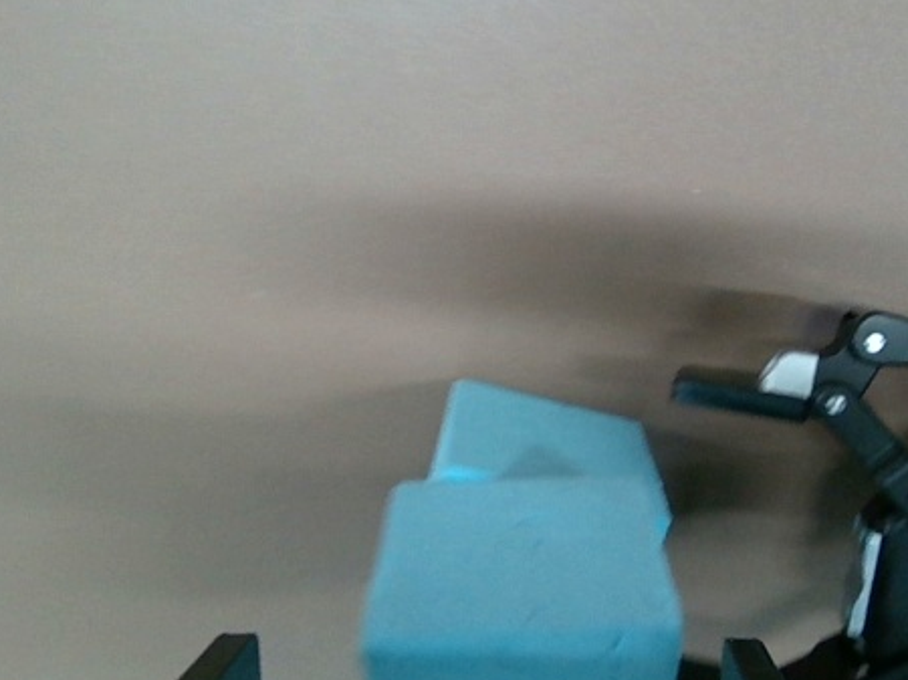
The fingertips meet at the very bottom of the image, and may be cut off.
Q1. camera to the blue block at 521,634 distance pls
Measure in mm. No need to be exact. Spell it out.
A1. One hundred forty-six millimetres.

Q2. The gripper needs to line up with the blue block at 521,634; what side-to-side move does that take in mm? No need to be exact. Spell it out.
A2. Right: six millimetres.

